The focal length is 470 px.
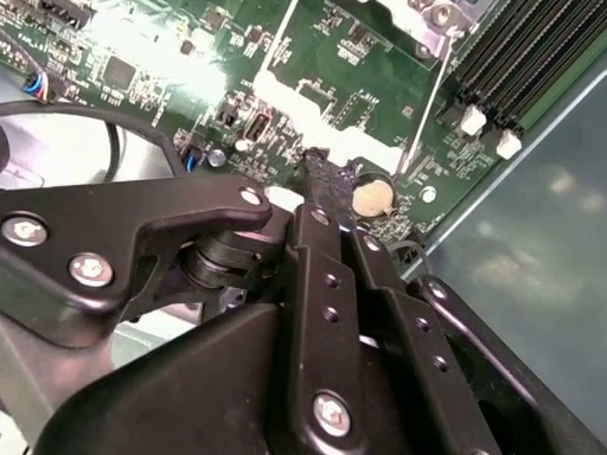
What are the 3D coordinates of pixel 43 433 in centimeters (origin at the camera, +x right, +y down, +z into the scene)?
(-3.0, 2.4, 5.3)

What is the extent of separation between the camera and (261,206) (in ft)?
0.385

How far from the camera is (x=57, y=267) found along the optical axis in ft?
0.217

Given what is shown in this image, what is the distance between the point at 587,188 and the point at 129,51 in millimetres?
181

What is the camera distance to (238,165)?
8.42 inches

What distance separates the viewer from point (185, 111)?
0.198 meters

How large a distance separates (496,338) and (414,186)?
4.74 inches

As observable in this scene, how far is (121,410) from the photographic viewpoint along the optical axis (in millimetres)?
56

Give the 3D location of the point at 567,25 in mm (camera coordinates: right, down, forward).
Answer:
(102, -78, 184)

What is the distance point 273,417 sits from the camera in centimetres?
6.4

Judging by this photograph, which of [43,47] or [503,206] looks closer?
[43,47]

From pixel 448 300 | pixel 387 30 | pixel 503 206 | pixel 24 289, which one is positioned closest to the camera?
pixel 24 289

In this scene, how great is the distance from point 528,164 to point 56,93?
20.2cm

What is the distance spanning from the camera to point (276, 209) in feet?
0.425

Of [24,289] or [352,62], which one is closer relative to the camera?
[24,289]

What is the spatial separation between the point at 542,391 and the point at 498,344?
0.56 inches

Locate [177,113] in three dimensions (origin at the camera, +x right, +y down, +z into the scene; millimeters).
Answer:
(-54, -49, 198)

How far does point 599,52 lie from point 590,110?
0.025m

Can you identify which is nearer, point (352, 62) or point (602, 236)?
point (602, 236)

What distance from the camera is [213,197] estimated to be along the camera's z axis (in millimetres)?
106

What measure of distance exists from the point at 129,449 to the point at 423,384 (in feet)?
0.157

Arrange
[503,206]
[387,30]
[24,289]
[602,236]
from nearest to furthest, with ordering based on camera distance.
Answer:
[24,289] → [602,236] → [387,30] → [503,206]

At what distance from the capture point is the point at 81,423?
2.08 inches
